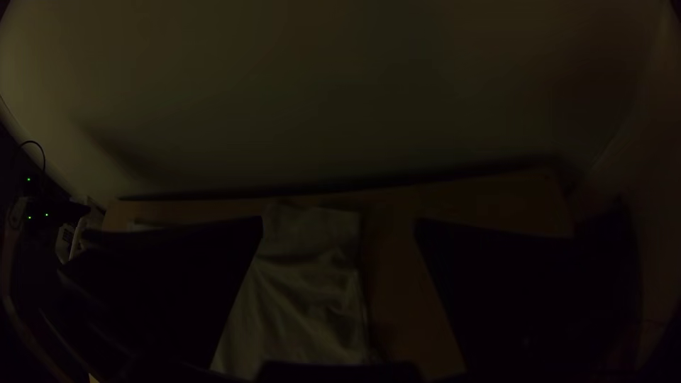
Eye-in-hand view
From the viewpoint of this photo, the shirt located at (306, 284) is 30 centimetres away.
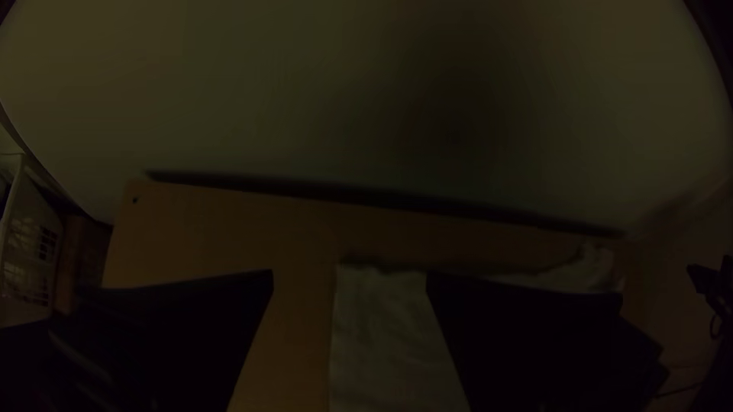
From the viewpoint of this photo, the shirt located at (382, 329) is 24 centimetres away.
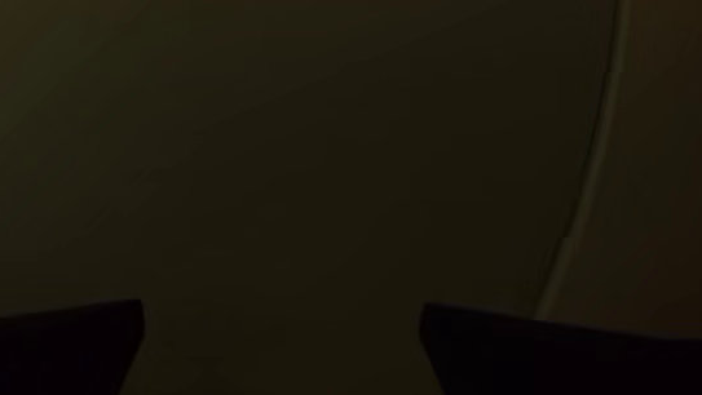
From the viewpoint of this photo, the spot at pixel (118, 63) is 39 centimetres away.
